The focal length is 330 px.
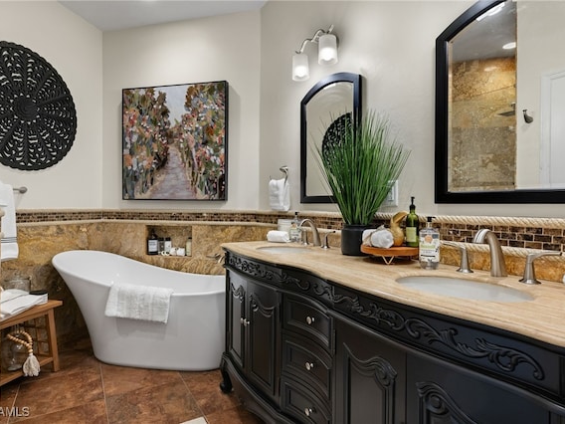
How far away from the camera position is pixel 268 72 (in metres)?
2.64

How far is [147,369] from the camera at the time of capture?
7.59ft

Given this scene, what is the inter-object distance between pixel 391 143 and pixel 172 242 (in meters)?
2.09

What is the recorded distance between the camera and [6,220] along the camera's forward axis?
2140 millimetres

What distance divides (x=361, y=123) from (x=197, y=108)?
1540 mm

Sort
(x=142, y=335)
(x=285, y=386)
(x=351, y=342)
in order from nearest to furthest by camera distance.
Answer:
(x=351, y=342)
(x=285, y=386)
(x=142, y=335)

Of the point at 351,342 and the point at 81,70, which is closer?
the point at 351,342

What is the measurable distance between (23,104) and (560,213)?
3274 millimetres

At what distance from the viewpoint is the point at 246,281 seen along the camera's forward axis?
1.76 metres

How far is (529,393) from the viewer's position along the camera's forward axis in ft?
2.15

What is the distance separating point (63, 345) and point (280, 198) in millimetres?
2153

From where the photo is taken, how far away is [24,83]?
247 centimetres

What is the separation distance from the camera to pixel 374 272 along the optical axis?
124cm

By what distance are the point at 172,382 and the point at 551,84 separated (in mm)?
2463

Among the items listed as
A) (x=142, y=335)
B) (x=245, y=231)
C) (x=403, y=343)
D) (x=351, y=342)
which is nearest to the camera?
(x=403, y=343)

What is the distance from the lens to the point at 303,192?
2306 mm

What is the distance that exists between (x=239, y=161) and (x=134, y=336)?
4.98ft

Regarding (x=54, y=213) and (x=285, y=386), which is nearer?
(x=285, y=386)

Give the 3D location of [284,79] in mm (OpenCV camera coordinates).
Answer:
(18, -996, 2504)

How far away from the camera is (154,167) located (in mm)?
2922

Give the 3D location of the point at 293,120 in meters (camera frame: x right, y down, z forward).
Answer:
(0.08, -0.66, 2.42)

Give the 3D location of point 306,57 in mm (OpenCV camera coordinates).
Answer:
(160, -1021, 2205)
